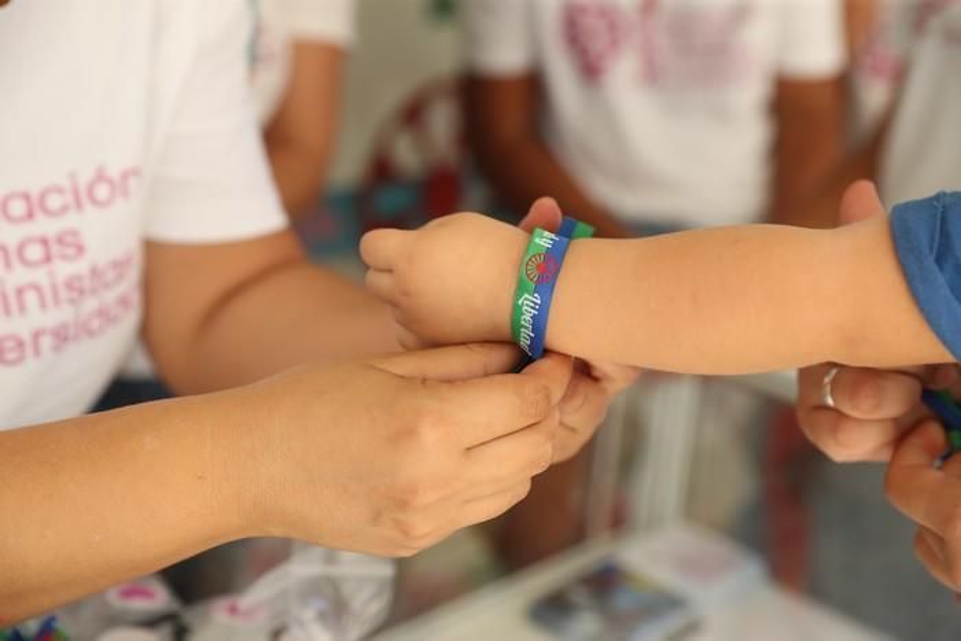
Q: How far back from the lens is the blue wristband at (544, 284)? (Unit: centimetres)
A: Approximately 61.5 centimetres.
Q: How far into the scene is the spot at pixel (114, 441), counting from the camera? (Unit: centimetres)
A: 58.0 centimetres, roughly.
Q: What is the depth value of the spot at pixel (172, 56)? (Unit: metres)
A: 0.717 metres, roughly.
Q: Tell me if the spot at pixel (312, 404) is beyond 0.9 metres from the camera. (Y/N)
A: N.
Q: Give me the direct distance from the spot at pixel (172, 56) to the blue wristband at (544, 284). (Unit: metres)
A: Looks like 0.218 metres.
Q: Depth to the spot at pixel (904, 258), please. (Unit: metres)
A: The depth is 0.577 metres.
